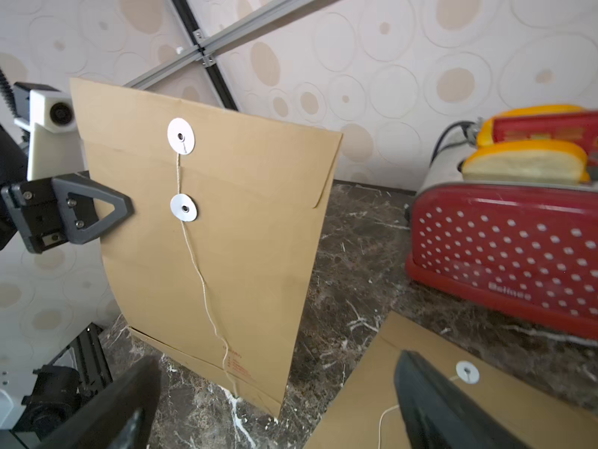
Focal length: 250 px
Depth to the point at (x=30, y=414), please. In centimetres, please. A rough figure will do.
35
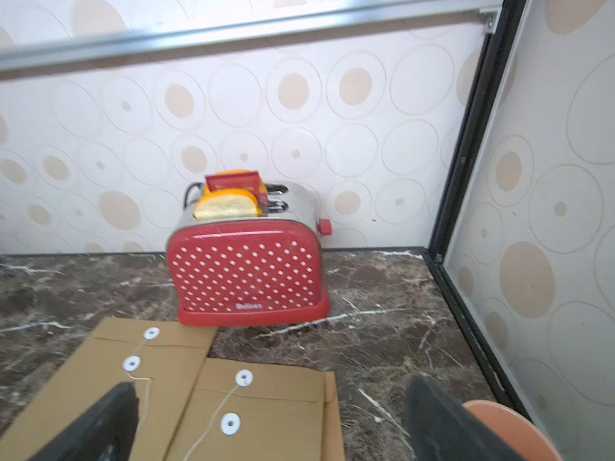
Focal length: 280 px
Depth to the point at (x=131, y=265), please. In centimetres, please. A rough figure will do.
63
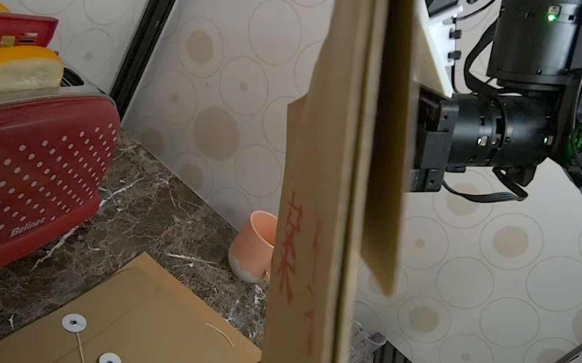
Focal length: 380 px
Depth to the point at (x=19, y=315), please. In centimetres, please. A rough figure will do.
42
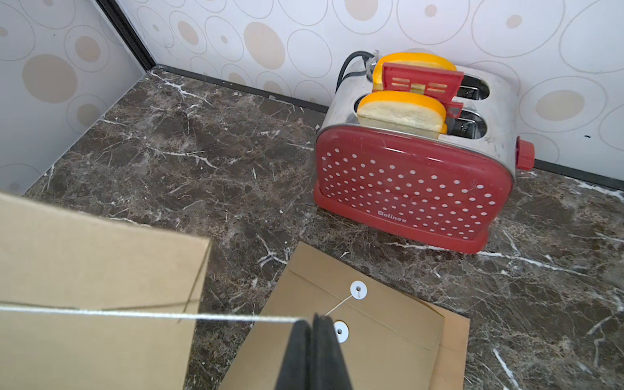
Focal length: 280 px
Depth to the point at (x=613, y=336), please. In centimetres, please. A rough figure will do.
37
